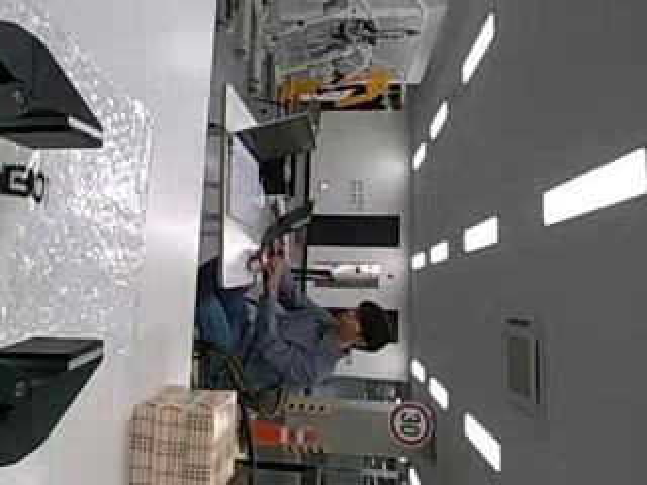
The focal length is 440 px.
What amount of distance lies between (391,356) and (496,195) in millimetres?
4667

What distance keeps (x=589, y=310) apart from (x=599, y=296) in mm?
158

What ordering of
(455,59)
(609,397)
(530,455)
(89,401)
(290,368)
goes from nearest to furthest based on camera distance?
1. (89,401)
2. (290,368)
3. (609,397)
4. (530,455)
5. (455,59)

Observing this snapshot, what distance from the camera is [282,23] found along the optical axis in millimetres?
4931

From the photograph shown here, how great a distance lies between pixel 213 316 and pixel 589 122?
297.5 cm

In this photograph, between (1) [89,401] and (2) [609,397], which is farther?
(2) [609,397]

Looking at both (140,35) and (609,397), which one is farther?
(609,397)

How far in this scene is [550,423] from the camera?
3.60 meters

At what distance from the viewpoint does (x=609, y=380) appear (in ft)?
9.54

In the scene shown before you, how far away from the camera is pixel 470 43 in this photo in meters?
5.89

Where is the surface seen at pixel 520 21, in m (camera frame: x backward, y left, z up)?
(-4.414, -1.913, 2.167)

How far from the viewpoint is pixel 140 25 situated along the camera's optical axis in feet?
1.52

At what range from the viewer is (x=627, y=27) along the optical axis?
2.87m

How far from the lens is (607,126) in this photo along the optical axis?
3022 millimetres

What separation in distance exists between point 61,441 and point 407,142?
8.82m

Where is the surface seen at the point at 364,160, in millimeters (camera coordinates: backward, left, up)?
(-8687, -786, 1605)

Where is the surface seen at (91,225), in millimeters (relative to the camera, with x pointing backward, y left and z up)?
(-333, 184, 14)

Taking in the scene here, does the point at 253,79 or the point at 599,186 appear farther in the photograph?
the point at 253,79

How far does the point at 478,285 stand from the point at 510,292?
0.92 m

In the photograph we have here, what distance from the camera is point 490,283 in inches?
196.94

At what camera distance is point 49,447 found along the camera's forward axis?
1.062 ft

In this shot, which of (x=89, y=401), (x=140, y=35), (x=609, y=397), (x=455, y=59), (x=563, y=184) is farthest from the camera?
(x=455, y=59)

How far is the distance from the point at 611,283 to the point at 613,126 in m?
1.02
